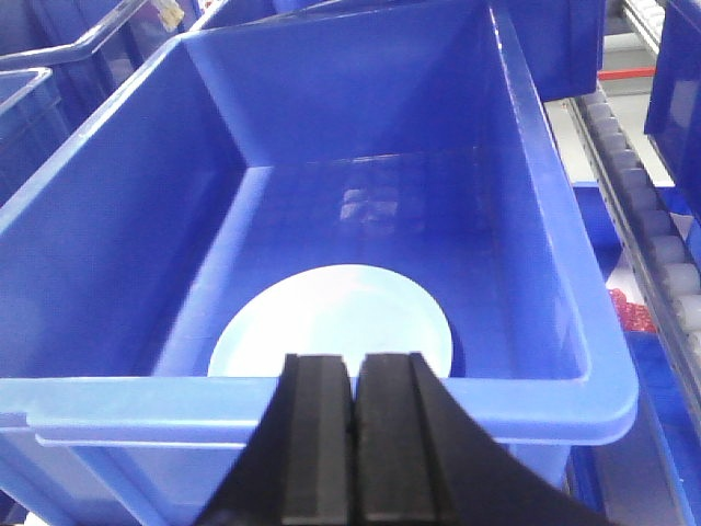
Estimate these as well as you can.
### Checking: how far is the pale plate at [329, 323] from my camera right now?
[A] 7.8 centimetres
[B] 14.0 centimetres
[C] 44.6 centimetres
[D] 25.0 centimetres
C

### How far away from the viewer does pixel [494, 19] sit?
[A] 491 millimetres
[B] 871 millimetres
A

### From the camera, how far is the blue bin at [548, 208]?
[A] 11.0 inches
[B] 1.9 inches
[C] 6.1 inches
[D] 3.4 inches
A

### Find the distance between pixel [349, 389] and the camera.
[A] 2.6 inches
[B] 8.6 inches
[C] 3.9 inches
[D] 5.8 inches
C

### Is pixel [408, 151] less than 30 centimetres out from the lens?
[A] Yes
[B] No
B

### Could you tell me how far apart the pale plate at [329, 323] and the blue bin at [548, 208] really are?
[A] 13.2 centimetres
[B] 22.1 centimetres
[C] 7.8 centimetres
B

